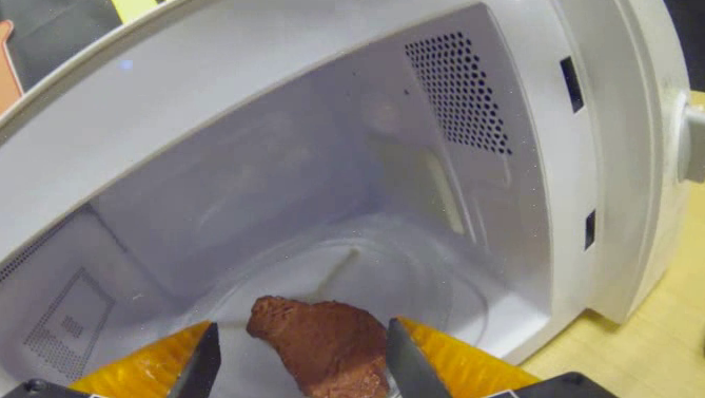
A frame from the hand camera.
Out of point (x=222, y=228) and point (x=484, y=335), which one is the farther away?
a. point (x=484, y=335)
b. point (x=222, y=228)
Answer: b.
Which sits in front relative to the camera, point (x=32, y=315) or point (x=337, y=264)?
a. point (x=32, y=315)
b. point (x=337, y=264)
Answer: a.
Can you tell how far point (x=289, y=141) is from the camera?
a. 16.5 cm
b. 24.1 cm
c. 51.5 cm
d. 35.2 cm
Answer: d.
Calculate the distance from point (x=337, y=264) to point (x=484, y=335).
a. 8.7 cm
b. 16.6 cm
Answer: b.
